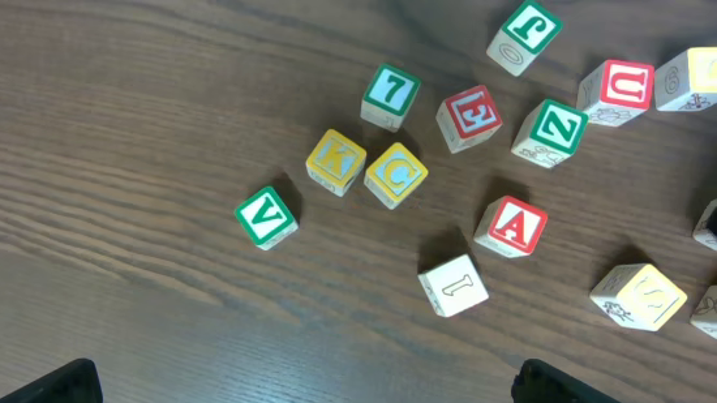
<question>in the picture, is the wooden cube at x=510, y=230 down or up relative to the yellow-faced block at x=335, y=161?</question>
<answer>down</answer>
<question>Is the straight-line distance from the robot's fingertips to the yellow cube at x=396, y=174 at most 10 cm? Yes or no?</question>
<answer>no</answer>
<question>State whether the wooden cube at x=510, y=230 appears to the left or right of the gripper in the photo.</question>
<answer>right</answer>
<question>which way from the yellow-faced block at x=335, y=161 is the gripper in the image, left or right?</question>
<answer>left</answer>
<question>Would going 40 cm forward leave the gripper's fingertips short of the yellow-faced block at x=335, y=161? Yes or no?</question>
<answer>no</answer>
